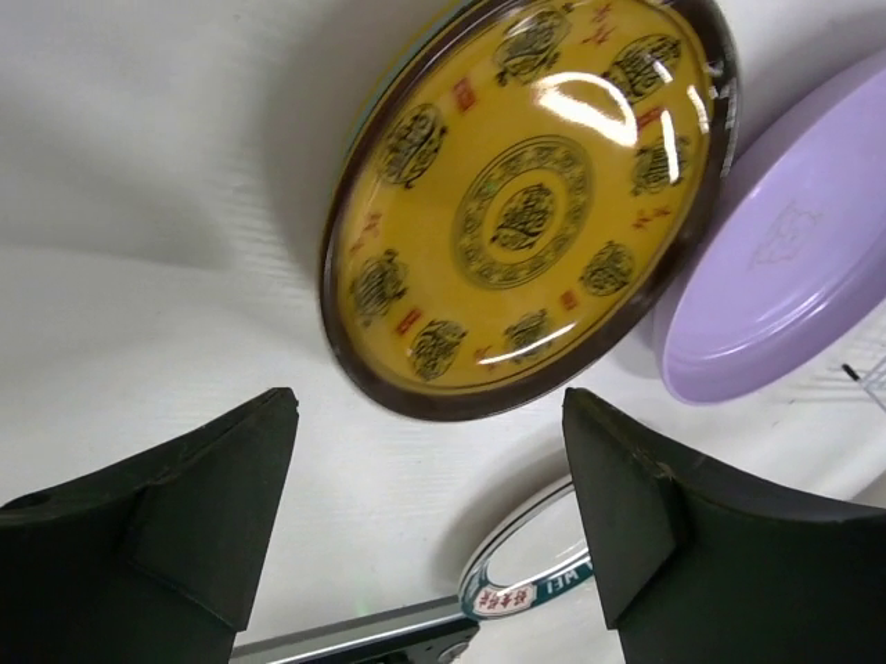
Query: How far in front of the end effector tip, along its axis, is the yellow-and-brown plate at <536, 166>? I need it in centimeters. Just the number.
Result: 6.3
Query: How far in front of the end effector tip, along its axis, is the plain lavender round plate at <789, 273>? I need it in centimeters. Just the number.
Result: 13.5
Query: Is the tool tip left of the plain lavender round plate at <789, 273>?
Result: Yes
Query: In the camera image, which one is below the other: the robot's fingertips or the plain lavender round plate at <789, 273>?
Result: The robot's fingertips
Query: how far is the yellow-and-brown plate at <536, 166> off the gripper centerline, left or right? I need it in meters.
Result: 0.033 right
